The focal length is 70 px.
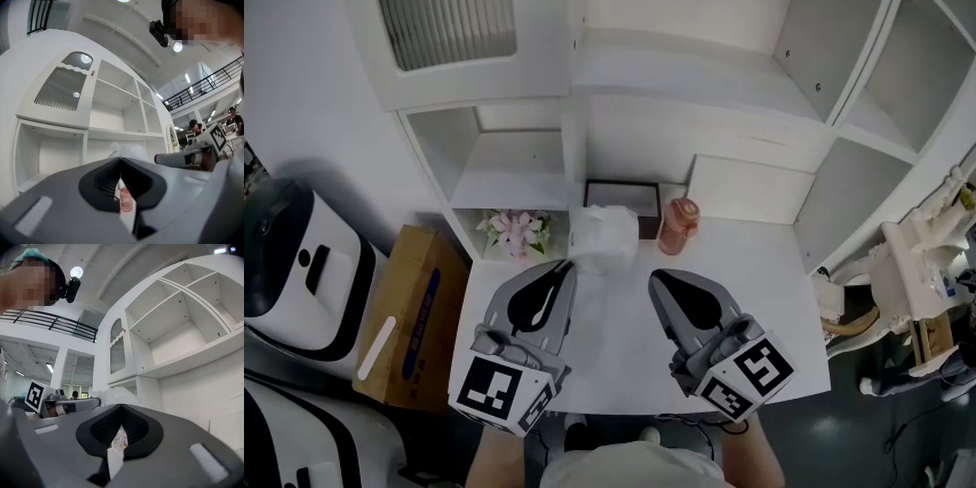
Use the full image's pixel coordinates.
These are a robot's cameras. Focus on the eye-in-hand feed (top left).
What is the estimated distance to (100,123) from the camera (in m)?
0.58

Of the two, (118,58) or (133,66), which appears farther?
(133,66)

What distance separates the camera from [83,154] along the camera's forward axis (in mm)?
232

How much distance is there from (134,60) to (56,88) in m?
5.04

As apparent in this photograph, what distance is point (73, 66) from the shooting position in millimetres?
298

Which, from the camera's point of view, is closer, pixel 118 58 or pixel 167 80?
pixel 118 58

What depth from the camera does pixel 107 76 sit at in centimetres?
68.3

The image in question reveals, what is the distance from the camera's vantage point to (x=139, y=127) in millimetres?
566

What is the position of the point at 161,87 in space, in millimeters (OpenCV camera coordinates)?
(2847, -2407, 4509)

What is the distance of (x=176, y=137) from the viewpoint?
1753 mm

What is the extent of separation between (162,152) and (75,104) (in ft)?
2.65

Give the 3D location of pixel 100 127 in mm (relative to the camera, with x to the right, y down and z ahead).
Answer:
(-173, 41, 570)

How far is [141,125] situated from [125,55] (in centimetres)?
472.7

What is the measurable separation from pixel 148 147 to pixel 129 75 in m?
0.83

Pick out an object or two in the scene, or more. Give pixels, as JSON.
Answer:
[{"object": "pack", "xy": [129, 149]}]

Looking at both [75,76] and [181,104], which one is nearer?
[75,76]

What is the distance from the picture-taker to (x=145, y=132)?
508mm

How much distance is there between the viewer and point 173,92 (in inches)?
174.29
